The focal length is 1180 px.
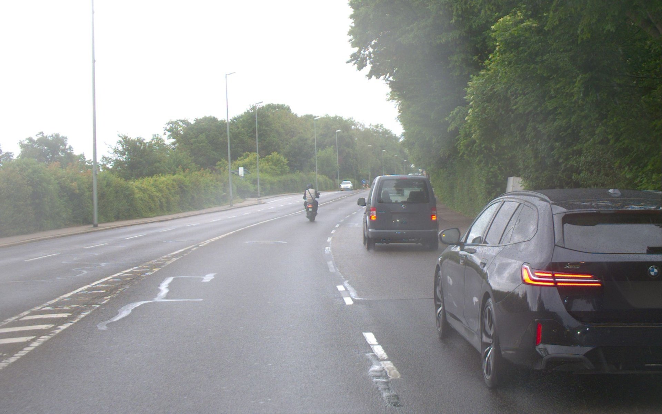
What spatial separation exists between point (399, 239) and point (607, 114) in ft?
20.2

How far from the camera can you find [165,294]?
641 inches

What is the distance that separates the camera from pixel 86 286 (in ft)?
56.4

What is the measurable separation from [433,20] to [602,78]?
23.6m

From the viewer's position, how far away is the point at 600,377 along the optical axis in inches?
297

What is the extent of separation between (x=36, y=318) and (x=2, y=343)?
2.01 metres

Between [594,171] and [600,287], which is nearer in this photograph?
[600,287]

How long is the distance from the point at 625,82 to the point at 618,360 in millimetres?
16207

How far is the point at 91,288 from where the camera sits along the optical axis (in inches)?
675

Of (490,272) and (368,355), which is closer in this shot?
(490,272)

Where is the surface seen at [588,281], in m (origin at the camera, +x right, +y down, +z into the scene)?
(1.65, 0.49, 7.49)

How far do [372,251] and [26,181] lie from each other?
70.1 feet

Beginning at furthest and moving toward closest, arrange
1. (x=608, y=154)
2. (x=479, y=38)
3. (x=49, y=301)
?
1. (x=479, y=38)
2. (x=608, y=154)
3. (x=49, y=301)

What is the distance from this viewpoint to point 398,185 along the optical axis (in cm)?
2761

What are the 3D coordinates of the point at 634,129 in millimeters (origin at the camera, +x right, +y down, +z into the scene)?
(5720, -1369, 22103)

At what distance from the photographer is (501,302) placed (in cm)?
750

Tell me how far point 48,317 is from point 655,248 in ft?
26.2

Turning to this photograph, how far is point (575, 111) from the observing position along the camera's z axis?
25.2m

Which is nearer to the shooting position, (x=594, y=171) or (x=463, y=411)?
(x=463, y=411)

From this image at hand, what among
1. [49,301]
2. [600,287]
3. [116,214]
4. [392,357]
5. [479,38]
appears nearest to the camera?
[600,287]

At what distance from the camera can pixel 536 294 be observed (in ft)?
24.6

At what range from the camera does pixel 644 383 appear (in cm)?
736

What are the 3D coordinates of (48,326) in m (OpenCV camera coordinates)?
(-2.99, 1.32, 12.61)
